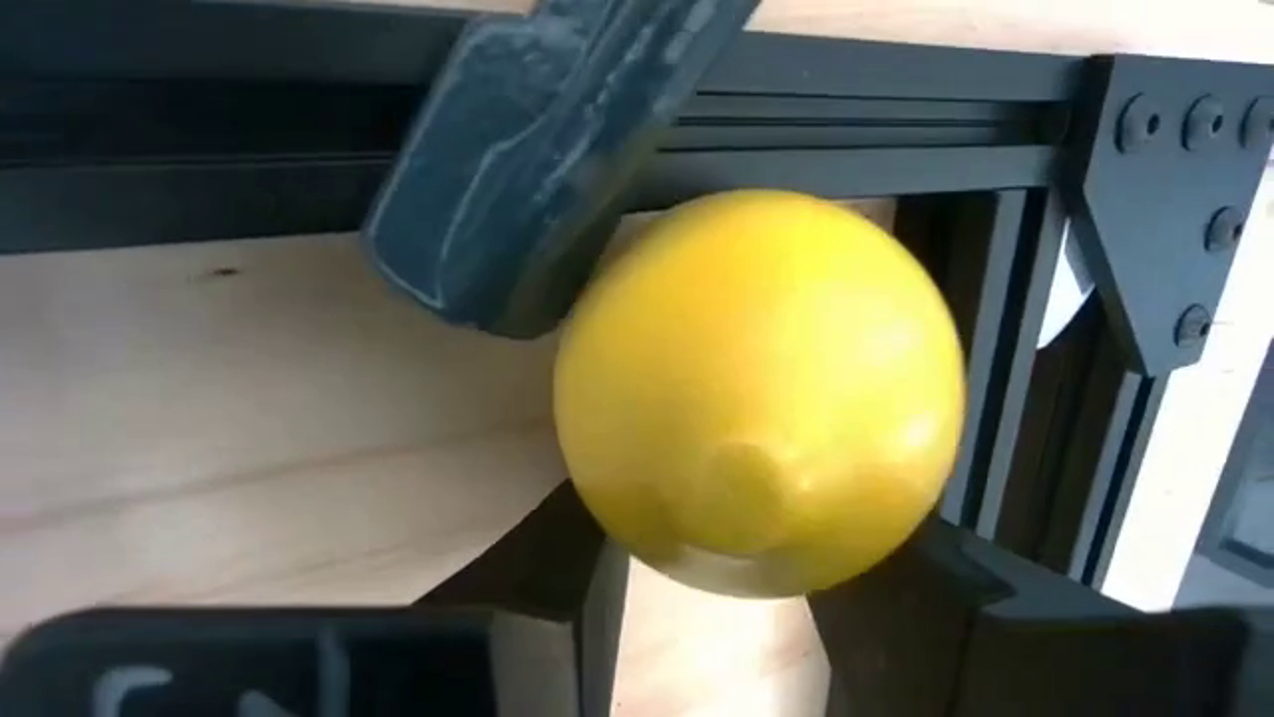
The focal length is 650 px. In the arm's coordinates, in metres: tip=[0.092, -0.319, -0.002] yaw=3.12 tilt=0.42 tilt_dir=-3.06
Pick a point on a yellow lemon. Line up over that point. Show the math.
Yellow lemon: pixel (757, 389)
Going straight down, the gripper lands at: (674, 454)
Gap right in the picture ≈ -0.016 m, after correcting for the viewing angle (in raw pixels, the point is right of the landing spot)
Gap up in the picture ≈ 0.031 m
Picture right, in the arm's axes = (cos(yaw), sin(yaw)) = (cos(3.12), sin(3.12)) = (-1.000, 0.022)
Picture up, in the arm's axes = (-sin(yaw), cos(yaw)) = (-0.022, -1.000)
Move = gap right × picture right + gap up × picture up = -0.016 × (-1.000, 0.022) + 0.031 × (-0.022, -1.000) = (0.015, -0.031) m
Target = tip + move = (0.092, -0.319) + (0.015, -0.031) = (0.107, -0.350) m
Distance to move = √(0.015² + (-0.031)²) = 0.034 m
Lined up to begin with (within 0.02 m)? 0.034 ≥ 0.02, so no
